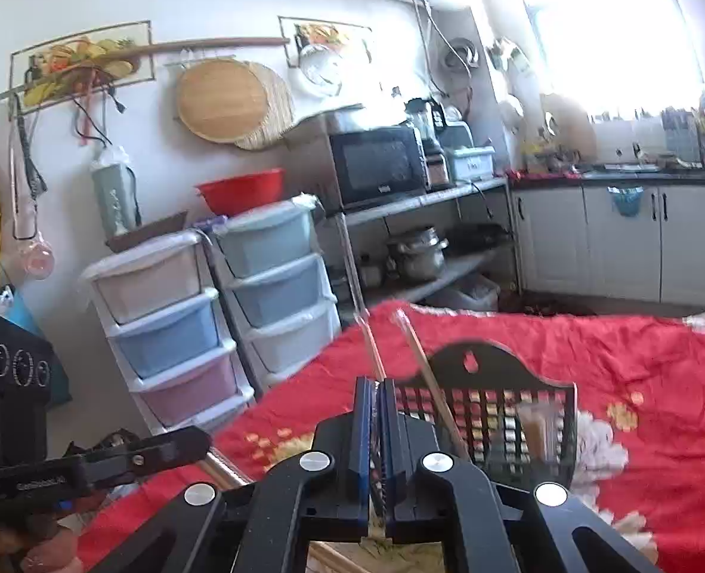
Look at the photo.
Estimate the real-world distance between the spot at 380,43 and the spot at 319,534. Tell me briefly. Looks like 2.16 meters.
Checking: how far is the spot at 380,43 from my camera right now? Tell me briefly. I'd say 1.70 meters.
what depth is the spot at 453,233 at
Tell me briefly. The depth is 1.99 meters.
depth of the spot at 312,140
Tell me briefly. Approximately 1.21 meters.
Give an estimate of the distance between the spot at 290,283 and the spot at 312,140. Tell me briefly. Roughly 0.52 meters.
